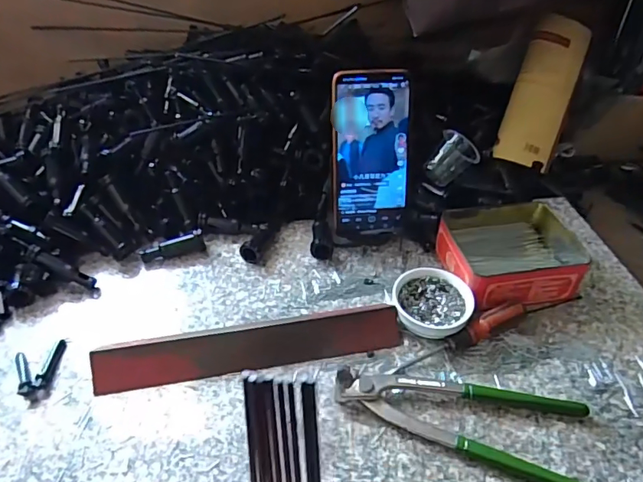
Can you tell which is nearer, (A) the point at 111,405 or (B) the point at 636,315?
(A) the point at 111,405

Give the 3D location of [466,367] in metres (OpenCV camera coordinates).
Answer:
(0.127, 0.111, 0.433)

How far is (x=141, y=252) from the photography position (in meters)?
0.523

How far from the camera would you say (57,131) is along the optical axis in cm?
56.6

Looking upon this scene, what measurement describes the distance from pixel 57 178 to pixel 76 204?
0.034 meters

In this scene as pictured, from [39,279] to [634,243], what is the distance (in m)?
0.675

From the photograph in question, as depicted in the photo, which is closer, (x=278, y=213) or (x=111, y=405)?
(x=111, y=405)

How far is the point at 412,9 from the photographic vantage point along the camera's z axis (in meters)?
0.582

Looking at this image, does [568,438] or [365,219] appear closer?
[568,438]

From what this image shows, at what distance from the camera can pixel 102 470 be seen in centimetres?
36.2

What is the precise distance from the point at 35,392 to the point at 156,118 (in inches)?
12.93

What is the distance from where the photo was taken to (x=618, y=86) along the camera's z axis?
640 millimetres

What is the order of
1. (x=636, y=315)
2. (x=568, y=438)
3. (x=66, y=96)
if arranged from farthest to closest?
(x=66, y=96), (x=636, y=315), (x=568, y=438)

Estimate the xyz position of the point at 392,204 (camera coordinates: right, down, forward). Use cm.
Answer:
(7.5, -3.9, 52.6)

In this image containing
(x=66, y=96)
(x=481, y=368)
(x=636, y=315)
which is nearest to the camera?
(x=481, y=368)

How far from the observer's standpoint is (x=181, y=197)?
55.5cm

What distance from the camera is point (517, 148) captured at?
648mm

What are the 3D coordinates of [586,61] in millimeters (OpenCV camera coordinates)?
(362, -245, 676)

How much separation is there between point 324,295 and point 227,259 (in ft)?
0.382

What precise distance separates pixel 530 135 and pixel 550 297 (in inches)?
10.45

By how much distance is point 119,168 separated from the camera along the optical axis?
551 millimetres

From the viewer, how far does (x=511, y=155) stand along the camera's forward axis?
64.2 centimetres

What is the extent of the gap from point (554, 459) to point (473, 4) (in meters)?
0.505
